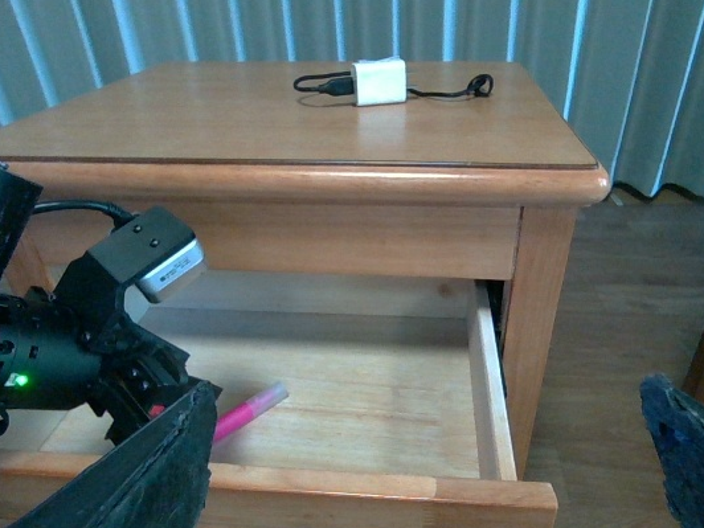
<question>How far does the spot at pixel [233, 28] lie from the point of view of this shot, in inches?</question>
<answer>50.0in</answer>
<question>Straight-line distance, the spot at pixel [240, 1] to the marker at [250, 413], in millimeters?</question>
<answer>1117mm</answer>
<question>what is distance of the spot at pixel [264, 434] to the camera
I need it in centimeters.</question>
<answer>41.3cm</answer>
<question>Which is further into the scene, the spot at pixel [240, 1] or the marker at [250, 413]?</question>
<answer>The spot at pixel [240, 1]</answer>
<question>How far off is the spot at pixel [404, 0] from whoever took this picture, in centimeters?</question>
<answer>123.9cm</answer>
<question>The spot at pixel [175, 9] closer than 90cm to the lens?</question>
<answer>No</answer>
